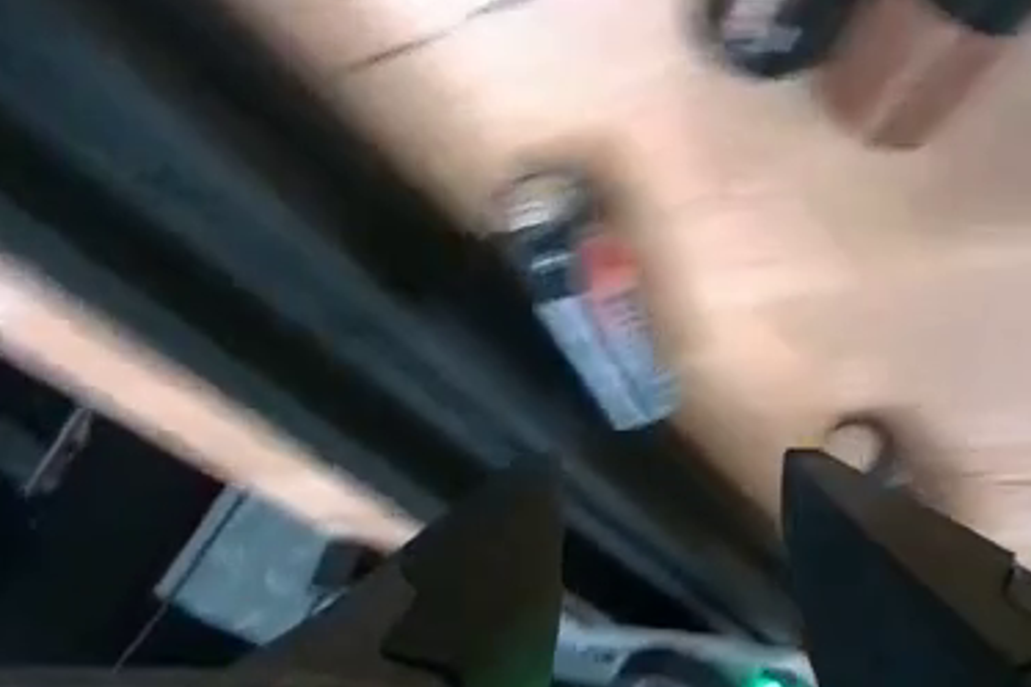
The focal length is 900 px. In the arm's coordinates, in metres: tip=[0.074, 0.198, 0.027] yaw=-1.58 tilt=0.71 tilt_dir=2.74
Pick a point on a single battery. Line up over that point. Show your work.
Single battery: pixel (583, 296)
Spot straight below the gripper: (755, 268)
Error right in the picture ≈ -0.022 m
Error up in the picture ≈ 0.002 m
Picture right, in the arm's axes = (cos(yaw), sin(yaw)) = (cos(-1.58), sin(-1.58)) = (-0.009, -1.000)
Picture up, in the arm's axes = (-sin(yaw), cos(yaw)) = (1.000, -0.009)
Move = error right · picture right + error up · picture up = -0.022 · (-0.009, -1.000) + 0.002 · (1.000, -0.009) = (0.002, 0.022) m
Target = tip + move = (0.074, 0.198) + (0.002, 0.022) = (0.076, 0.220) m
Distance to move = √(0.002² + 0.022²) = 0.022 m
Lined up before the move (within 0.02 m)? 0.022 ≥ 0.02, so no
